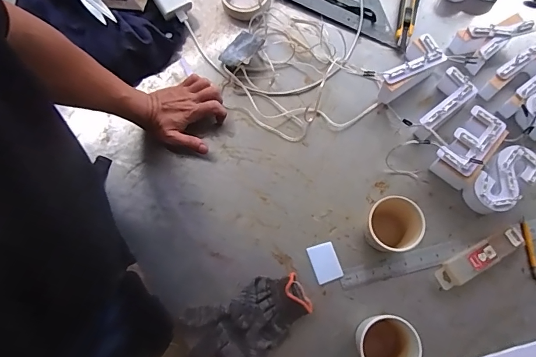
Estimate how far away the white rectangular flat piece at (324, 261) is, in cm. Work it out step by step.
Edge pixels: (318, 244), (333, 281)
Physical span ~ 6.0 cm
Apparent span = sqrt((333 - 318)**2 + (281 - 244)**2) = 40 px
Focal length ~ 400 px
Distance = focal length * physical span / apparent span = 400 * 6.0 / 40 = 60.0 cm
